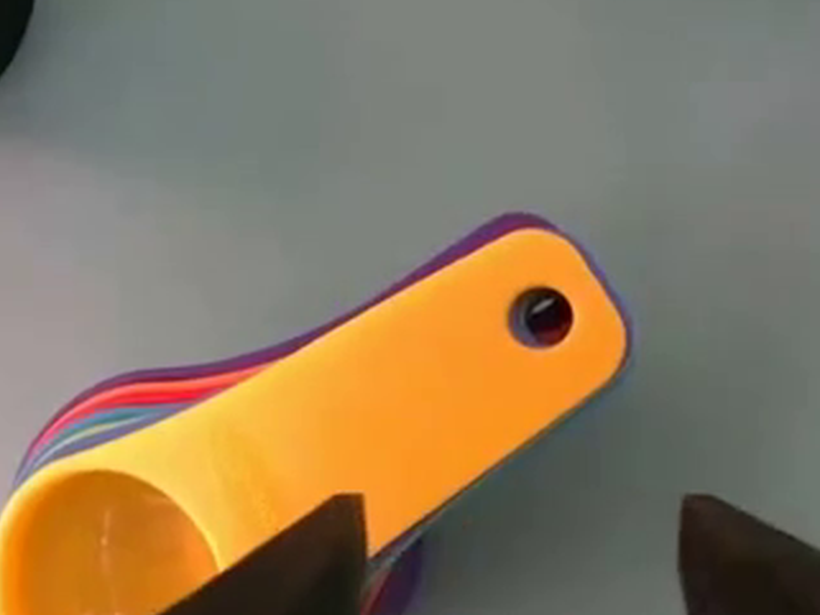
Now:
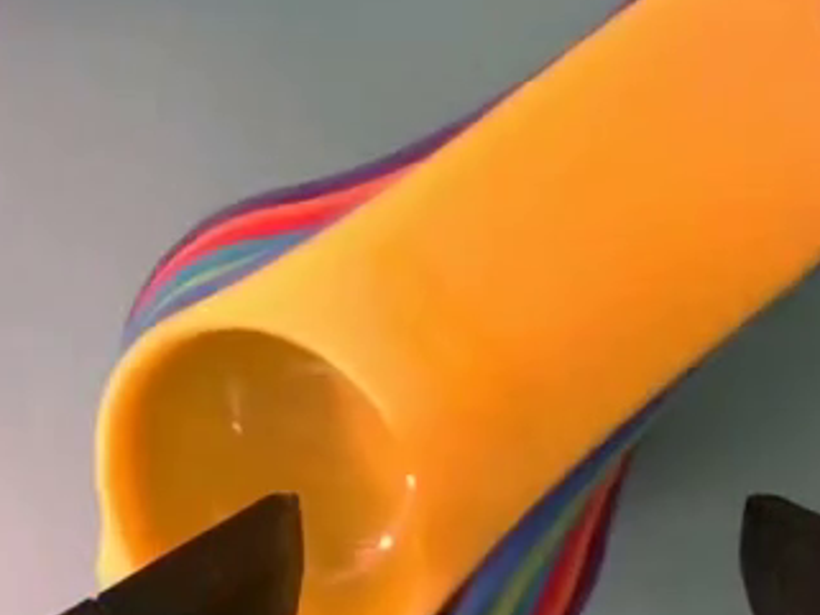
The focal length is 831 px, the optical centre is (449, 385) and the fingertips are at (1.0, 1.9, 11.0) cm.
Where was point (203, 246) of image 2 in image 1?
[94, 405]
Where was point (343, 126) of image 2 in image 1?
[203, 327]
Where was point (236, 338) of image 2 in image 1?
[113, 478]
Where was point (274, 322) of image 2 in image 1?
[143, 471]
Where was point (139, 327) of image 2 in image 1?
[37, 462]
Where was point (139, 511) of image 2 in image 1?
[18, 594]
